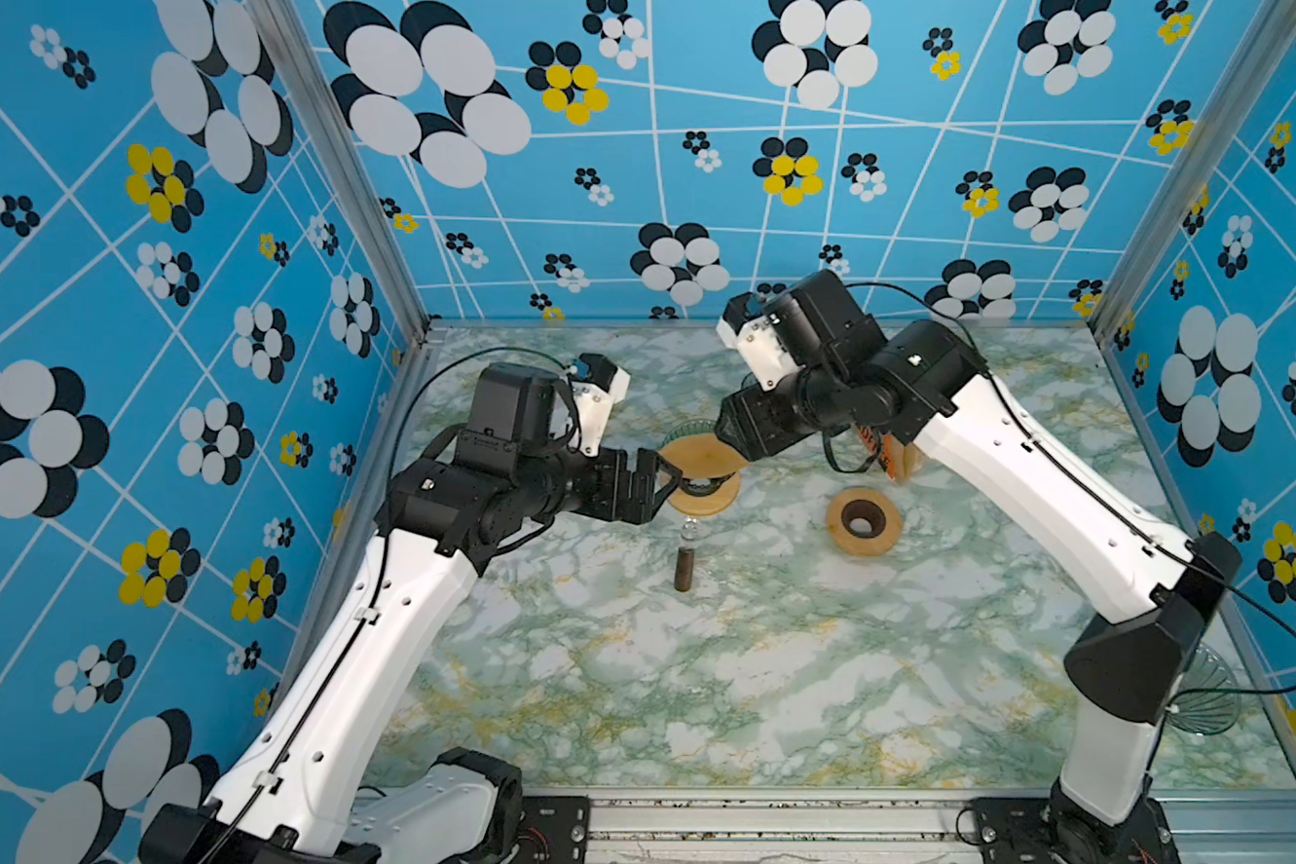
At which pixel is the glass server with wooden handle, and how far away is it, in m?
(685, 556), 0.876 m
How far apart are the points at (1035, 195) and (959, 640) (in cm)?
65.4
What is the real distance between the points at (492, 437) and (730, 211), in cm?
67.4
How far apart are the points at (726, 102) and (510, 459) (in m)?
0.638
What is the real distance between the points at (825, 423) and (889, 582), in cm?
41.6
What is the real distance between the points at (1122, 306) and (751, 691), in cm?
87.8
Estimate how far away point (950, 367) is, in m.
0.515
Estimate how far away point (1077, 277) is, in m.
1.194
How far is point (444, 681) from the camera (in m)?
0.861
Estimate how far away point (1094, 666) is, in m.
0.496
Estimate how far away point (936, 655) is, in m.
0.876
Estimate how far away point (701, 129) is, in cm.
100.4
